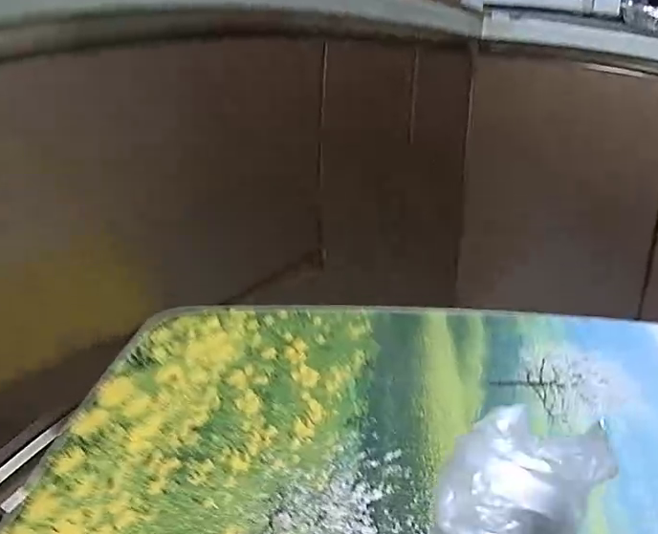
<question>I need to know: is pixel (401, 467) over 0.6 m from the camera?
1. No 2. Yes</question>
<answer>1</answer>
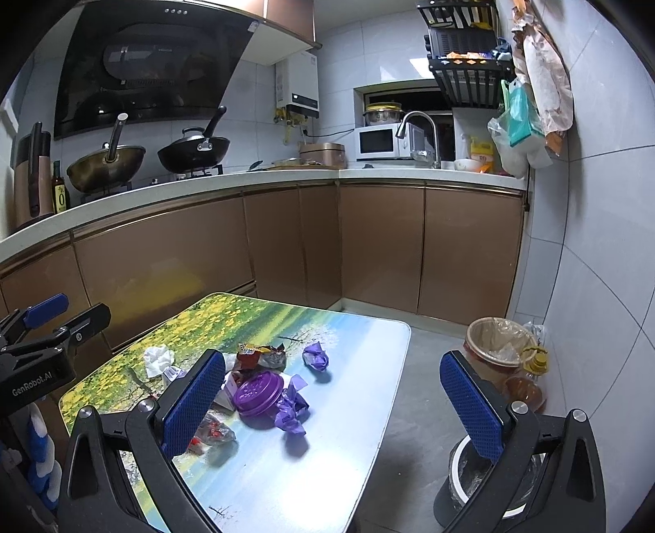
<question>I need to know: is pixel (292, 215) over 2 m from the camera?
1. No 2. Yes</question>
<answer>1</answer>
